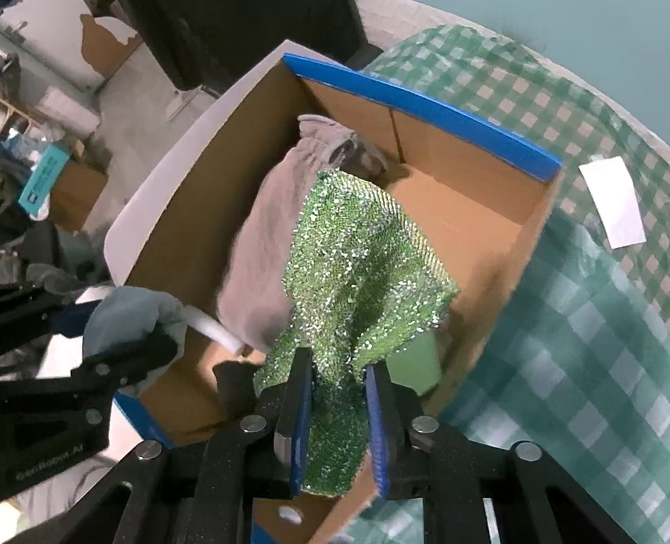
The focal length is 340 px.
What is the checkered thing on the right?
A green and white cloth
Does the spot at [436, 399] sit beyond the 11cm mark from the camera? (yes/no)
yes
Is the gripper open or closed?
The gripper is partly open, with its jaws apart around a sparkly green cloth.
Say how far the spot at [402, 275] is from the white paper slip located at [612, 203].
67.4cm
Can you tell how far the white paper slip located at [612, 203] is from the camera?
50.7cm
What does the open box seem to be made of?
Cardboard
